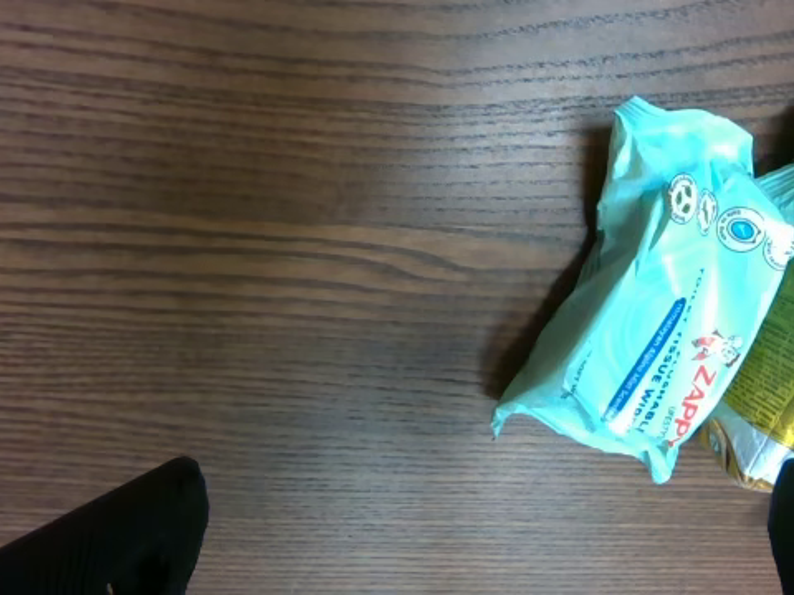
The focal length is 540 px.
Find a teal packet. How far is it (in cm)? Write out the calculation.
Location: (629, 371)
Edges: (601, 449), (732, 124)
Apparent size = sqrt((732 - 601)^2 + (449 - 124)^2) = 350 px
Actual size: about 11.6 cm
Distance = focal length * actual size / apparent size = 540 * 11.6 / 350 = 17.9 cm
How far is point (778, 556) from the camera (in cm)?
8.4
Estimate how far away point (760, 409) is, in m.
0.18
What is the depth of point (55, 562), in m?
0.06
